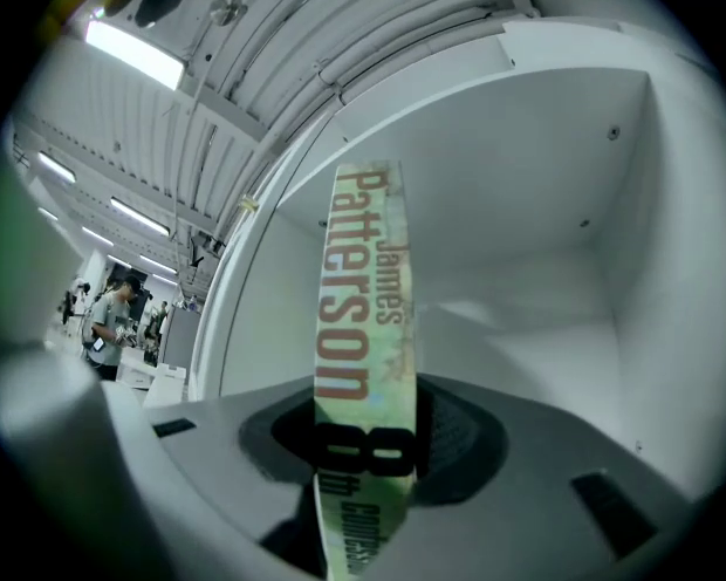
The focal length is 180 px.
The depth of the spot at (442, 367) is 9.0 inches.
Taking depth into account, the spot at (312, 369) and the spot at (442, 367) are 7.0 inches apart.
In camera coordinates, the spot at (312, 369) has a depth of 8.1 inches.
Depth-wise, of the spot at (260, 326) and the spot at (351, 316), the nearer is the spot at (351, 316).
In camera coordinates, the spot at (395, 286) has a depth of 3.0 inches.
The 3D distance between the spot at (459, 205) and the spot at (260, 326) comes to 9.4 inches.
